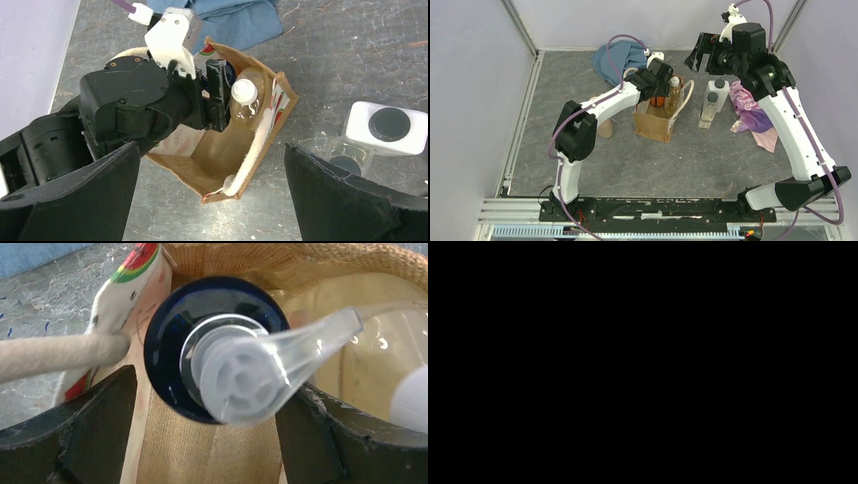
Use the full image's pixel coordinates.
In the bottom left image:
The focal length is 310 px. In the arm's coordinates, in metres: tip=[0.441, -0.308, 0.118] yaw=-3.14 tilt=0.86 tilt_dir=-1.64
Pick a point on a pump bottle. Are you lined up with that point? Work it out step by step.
Pump bottle: pixel (214, 348)
Spot straight below the gripper: (202, 371)
Offset right in the picture ≈ -0.002 m
Offset up in the picture ≈ 0.017 m
Picture right, in the arm's axes = (cos(yaw), sin(yaw)) = (cos(-3.14), sin(-3.14)) = (-1.000, -0.002)
Picture up, in the arm's axes = (-sin(yaw), cos(yaw)) = (0.002, -1.000)
Move = offset right × picture right + offset up × picture up = -0.002 × (-1.000, -0.002) + 0.017 × (0.002, -1.000) = (0.002, -0.017) m
New position = tip + move = (0.441, -0.308) + (0.002, -0.017) = (0.443, -0.325) m
Length of the move = √(0.002² + (-0.017)²) = 0.017 m
Lined up (within 0.02 m)? 0.017 < 0.02, so yes
